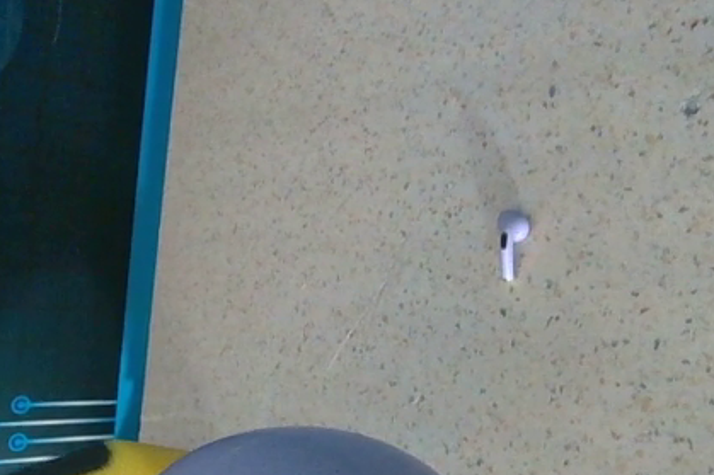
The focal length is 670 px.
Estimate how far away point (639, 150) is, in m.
0.27
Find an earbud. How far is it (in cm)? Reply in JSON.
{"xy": [512, 220], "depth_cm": 31.0}
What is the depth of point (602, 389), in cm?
28.0
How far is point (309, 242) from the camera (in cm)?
44.3
